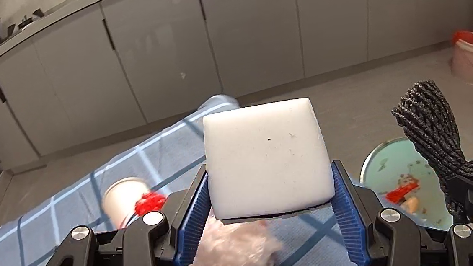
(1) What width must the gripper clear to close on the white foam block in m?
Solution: 0.055
